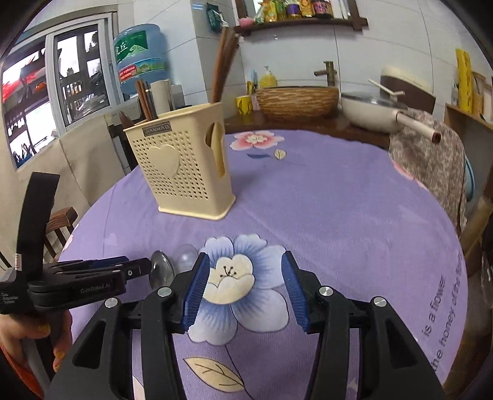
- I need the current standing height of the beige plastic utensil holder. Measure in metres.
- Roughly 0.153 m
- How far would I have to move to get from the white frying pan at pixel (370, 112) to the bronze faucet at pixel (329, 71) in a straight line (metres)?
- Roughly 0.440 m
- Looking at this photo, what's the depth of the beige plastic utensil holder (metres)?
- Roughly 0.217 m
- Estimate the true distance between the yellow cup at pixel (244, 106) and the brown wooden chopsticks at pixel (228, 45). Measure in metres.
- Roughly 0.880 m
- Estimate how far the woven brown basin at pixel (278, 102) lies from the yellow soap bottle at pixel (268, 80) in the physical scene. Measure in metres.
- Roughly 0.417 m
